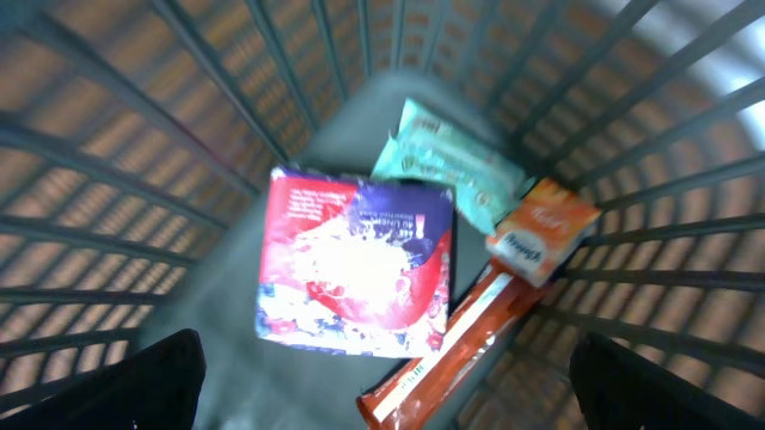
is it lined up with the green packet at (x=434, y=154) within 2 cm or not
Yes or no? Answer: no
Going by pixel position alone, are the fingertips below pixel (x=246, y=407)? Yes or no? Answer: No.
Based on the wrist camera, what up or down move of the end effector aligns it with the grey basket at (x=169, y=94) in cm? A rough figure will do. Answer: Go 4 cm up.
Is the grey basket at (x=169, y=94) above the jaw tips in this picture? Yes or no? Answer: Yes.
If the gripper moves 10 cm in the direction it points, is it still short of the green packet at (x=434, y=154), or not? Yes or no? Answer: yes
